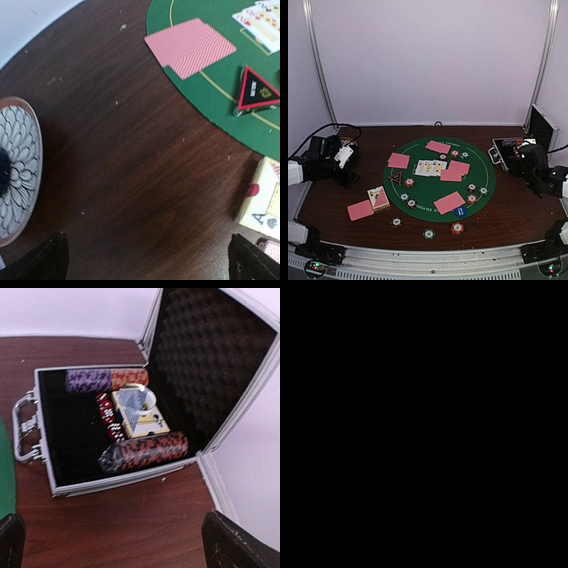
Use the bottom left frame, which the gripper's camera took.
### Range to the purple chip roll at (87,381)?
0.332 metres

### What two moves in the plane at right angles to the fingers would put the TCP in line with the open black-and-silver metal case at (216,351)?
0.125 metres right; 0.061 metres up

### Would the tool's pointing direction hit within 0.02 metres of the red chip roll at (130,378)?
nope

